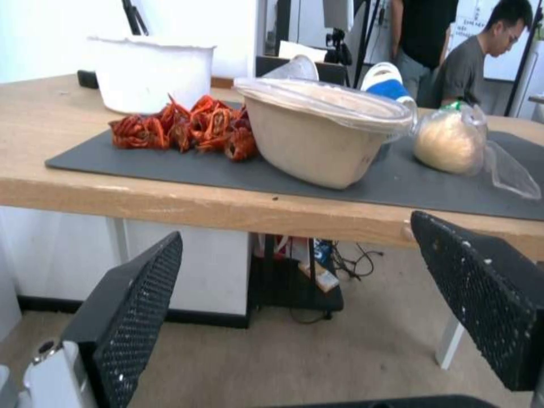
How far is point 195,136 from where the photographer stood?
0.330 m

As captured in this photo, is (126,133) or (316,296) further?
(316,296)

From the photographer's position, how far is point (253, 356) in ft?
3.387

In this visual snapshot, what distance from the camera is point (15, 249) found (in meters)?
1.008

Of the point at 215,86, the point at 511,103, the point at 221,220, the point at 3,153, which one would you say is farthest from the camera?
the point at 511,103

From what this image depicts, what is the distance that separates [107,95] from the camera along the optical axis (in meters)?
0.451

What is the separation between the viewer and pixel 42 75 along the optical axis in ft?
2.652

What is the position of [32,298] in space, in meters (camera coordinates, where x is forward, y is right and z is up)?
(1.078, -0.947, -0.265)

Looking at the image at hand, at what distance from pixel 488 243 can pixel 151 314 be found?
0.115m

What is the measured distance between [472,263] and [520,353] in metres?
0.021

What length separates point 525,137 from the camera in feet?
1.977

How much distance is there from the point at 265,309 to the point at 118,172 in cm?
102.4

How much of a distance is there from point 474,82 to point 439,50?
1.049 ft

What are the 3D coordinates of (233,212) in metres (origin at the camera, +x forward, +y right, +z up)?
(0.250, -0.035, -0.002)

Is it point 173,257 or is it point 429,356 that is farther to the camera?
point 429,356

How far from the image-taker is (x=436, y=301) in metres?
1.361

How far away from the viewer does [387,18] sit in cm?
223.1

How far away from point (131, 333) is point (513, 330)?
0.353ft

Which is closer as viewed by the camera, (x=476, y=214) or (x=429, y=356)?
(x=476, y=214)

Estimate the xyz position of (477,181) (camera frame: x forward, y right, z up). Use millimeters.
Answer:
(342, 258, 26)

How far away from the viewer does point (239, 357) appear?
1.027m

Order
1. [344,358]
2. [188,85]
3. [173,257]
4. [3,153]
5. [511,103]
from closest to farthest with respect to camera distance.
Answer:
[173,257] < [3,153] < [188,85] < [344,358] < [511,103]

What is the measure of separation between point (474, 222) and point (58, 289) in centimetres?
133.4
